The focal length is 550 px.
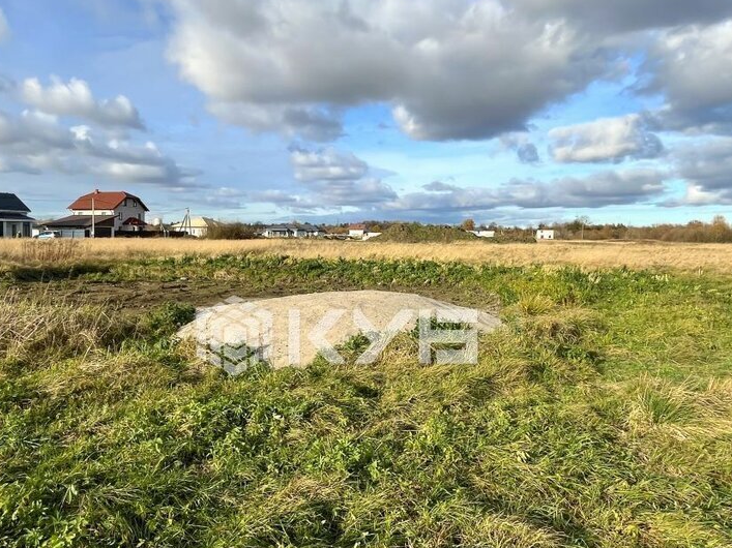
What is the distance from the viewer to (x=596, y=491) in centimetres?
341

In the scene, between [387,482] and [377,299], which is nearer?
[387,482]

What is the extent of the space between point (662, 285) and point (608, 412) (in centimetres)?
1033

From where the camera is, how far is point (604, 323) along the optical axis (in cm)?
928

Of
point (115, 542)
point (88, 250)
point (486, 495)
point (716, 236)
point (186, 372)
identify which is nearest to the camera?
point (115, 542)

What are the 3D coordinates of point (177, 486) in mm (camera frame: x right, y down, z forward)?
(-1143, 1290, 3192)

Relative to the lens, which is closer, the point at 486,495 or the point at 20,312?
the point at 486,495

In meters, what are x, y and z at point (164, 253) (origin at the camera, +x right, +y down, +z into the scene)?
(-9.22, -0.90, 24.44)

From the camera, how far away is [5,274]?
13.6m

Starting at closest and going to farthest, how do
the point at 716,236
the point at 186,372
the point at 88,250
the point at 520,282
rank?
the point at 186,372 → the point at 520,282 → the point at 88,250 → the point at 716,236

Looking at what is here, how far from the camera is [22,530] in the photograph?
2.61m

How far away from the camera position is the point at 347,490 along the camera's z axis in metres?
3.22

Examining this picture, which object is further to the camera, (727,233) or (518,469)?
(727,233)

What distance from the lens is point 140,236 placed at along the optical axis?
55369 millimetres

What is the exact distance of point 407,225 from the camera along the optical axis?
51.2 meters

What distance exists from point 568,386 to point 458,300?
6.10 m

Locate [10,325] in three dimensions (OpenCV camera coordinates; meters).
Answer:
(-4.25, 0.62, 6.27)

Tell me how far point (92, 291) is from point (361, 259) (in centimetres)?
1091

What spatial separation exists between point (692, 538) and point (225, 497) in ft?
8.26

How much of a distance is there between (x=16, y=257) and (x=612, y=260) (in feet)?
79.7

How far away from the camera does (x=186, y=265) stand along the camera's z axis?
1815 cm

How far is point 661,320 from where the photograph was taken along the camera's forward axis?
9.34 m

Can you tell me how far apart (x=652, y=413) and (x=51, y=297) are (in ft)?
31.6
